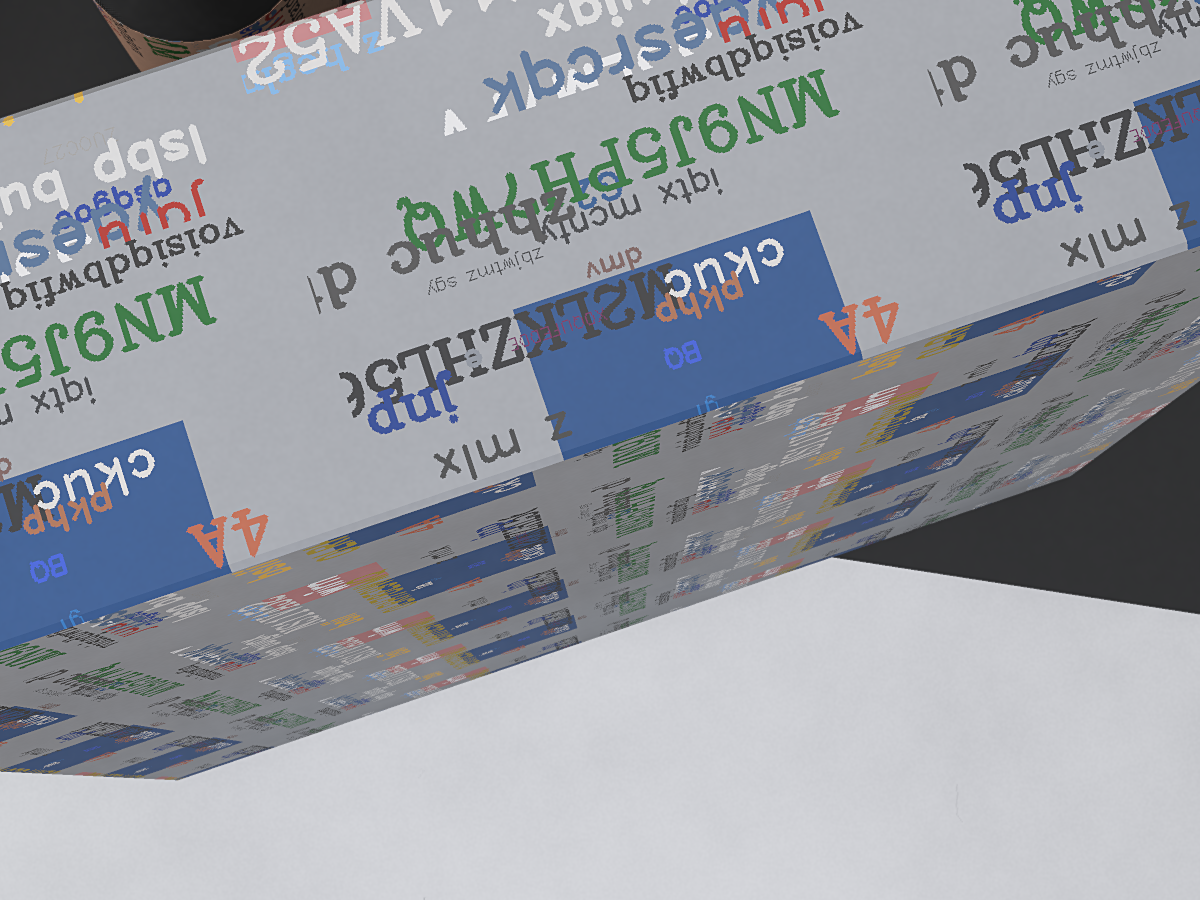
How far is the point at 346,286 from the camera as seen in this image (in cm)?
25.0

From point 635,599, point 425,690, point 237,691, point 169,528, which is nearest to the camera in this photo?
point 169,528

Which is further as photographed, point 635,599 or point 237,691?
point 635,599

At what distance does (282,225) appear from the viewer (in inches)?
9.88

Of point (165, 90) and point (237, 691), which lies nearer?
point (165, 90)

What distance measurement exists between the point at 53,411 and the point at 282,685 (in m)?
0.141

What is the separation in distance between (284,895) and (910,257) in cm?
30.1

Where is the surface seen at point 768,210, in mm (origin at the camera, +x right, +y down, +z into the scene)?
(18, -26, 250)

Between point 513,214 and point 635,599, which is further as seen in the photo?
point 635,599

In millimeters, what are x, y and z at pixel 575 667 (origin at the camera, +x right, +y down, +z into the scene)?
(-5, 48, 514)

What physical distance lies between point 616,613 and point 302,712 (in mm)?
66

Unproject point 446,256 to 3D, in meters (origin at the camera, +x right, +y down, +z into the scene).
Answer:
(-0.017, -0.021, 0.250)

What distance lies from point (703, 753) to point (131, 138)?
0.287 metres

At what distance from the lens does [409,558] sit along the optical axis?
0.282m

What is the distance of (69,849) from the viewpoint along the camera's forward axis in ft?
1.669

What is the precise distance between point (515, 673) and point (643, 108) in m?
0.276

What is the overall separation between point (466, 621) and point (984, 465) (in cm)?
10.3

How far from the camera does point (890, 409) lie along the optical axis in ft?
0.976

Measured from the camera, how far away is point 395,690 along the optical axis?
469 mm

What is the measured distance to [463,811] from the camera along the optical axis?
50.9 centimetres

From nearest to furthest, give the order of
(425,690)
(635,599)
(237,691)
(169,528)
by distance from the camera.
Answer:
(169,528) < (237,691) < (635,599) < (425,690)

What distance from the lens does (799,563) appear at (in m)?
0.500

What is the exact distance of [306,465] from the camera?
24.7 cm
